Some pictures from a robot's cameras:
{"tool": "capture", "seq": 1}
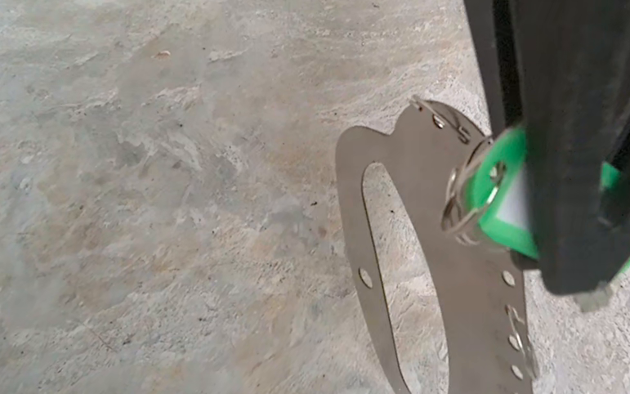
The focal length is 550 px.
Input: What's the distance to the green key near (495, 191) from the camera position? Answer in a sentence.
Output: I'd estimate 9.5 cm.
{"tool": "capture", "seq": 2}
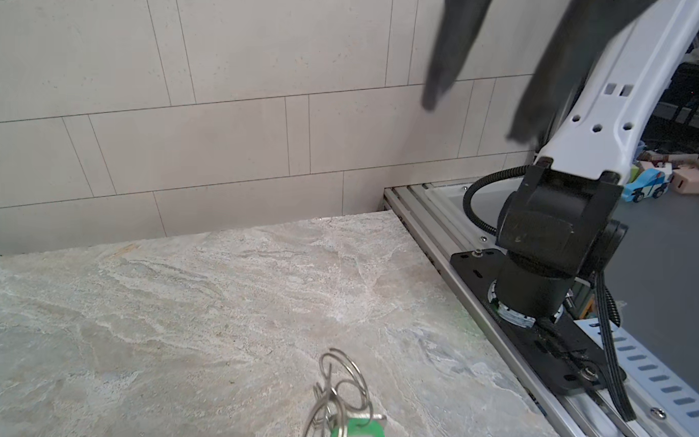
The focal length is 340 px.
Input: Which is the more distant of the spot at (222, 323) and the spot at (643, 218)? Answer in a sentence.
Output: The spot at (643, 218) is further away.
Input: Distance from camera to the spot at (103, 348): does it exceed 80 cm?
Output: no
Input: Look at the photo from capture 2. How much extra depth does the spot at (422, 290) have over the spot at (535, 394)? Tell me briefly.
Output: Just about 11.2 cm.
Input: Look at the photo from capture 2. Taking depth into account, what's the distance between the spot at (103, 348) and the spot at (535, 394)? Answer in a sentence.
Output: That's roughly 44.5 cm.
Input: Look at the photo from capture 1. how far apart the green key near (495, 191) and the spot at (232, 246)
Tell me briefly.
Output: 20.6 cm
